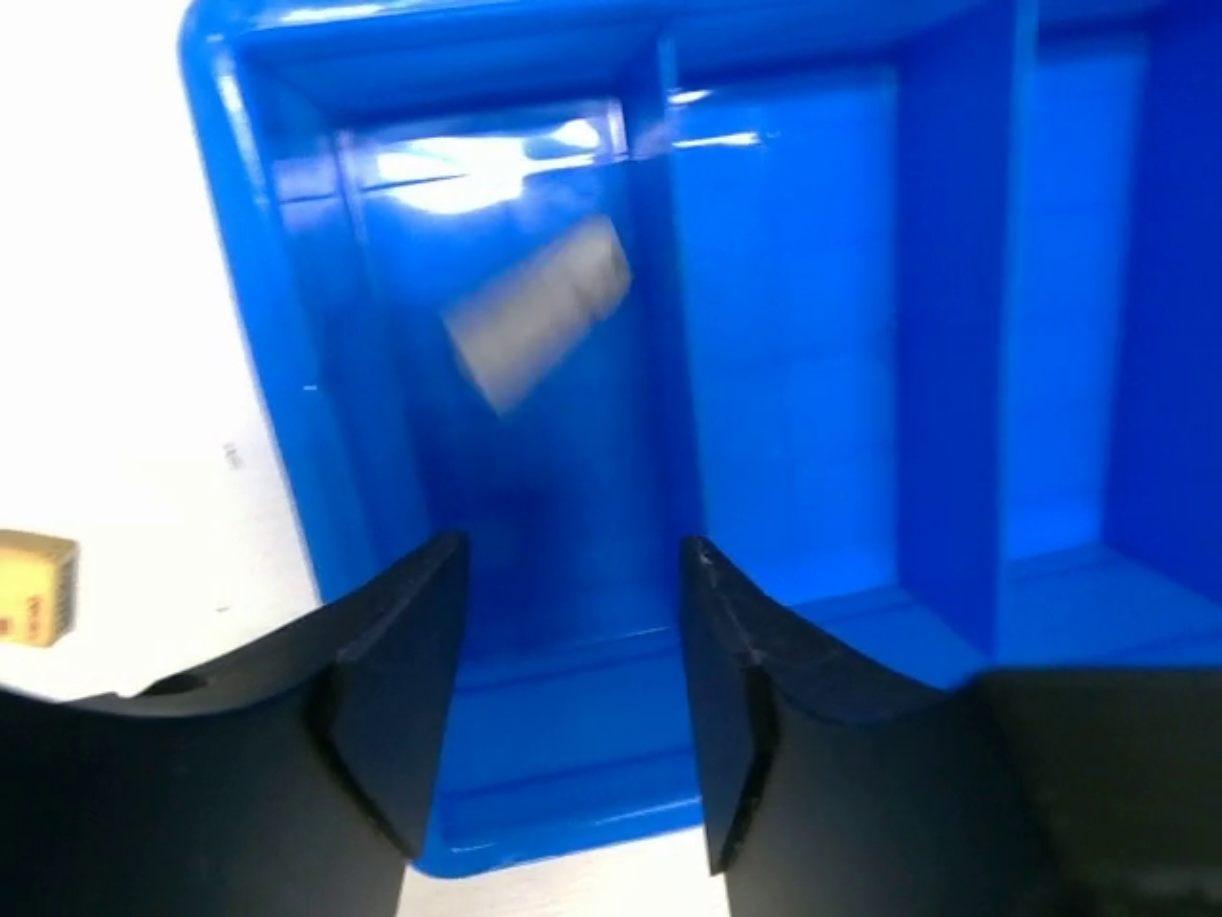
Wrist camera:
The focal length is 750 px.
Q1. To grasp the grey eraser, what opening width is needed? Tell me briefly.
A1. The width of the grey eraser is 0.030 m.

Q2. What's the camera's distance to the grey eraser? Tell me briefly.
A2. The camera is separated from the grey eraser by 0.216 m.

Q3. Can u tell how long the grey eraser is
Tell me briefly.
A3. A ruler laid along the grey eraser would read about 0.057 m.

